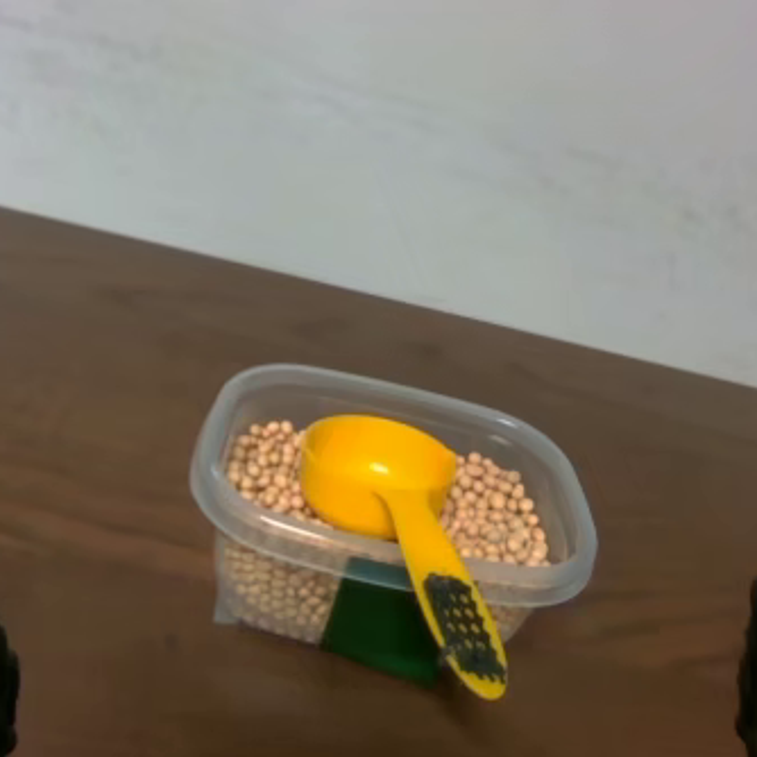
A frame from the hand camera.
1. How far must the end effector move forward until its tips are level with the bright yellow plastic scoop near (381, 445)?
21.6 centimeters ahead.
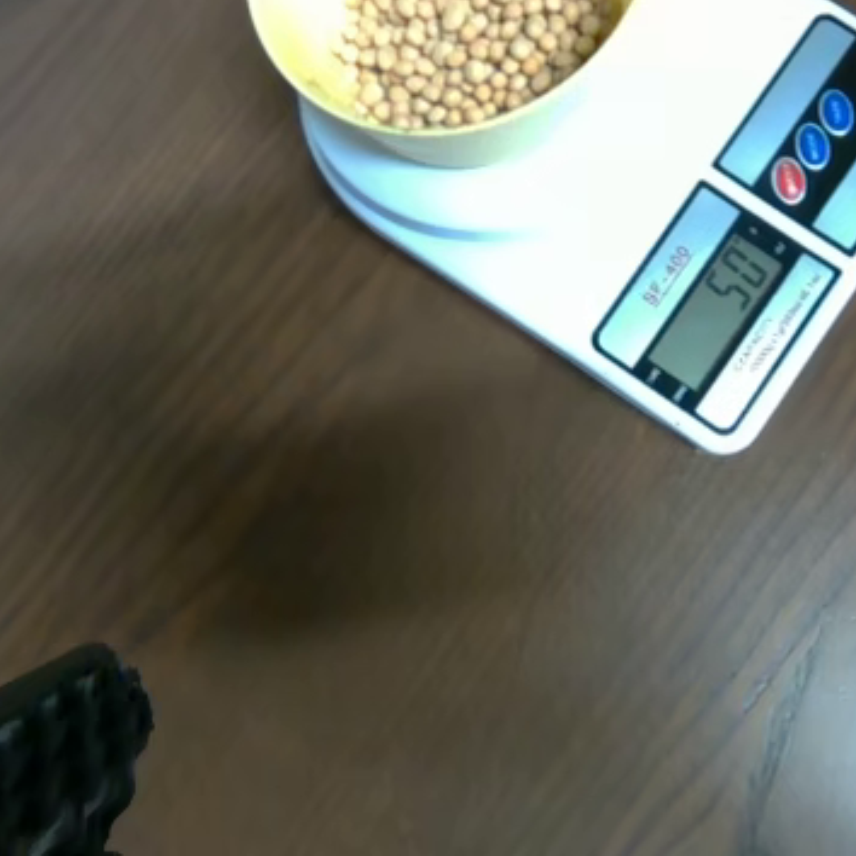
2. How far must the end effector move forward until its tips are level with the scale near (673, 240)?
18.9 centimeters ahead.
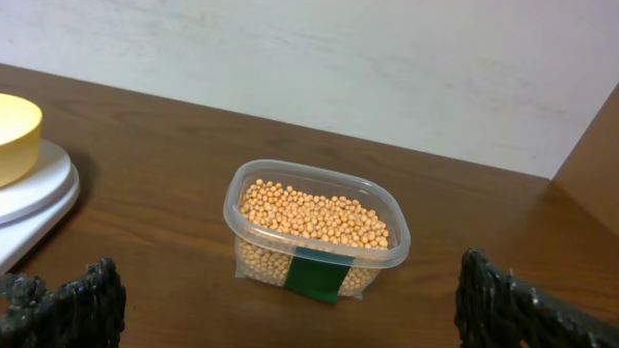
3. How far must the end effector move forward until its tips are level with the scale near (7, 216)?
15.2 centimeters ahead.
